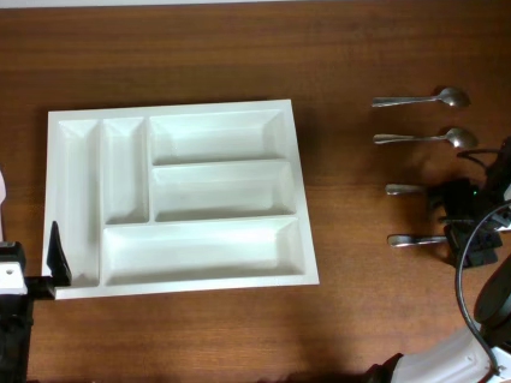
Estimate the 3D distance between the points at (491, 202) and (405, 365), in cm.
25.2
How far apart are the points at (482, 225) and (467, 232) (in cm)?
4.2
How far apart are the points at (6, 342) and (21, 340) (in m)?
0.08
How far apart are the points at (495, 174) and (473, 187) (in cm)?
17.1
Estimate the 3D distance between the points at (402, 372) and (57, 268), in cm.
45.0
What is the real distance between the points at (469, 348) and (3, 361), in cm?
48.7
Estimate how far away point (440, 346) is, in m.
0.62
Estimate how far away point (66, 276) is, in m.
0.73
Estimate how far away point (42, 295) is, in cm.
73.0
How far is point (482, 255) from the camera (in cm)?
84.0
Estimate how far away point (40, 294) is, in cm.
72.4
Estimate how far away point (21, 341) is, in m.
0.67
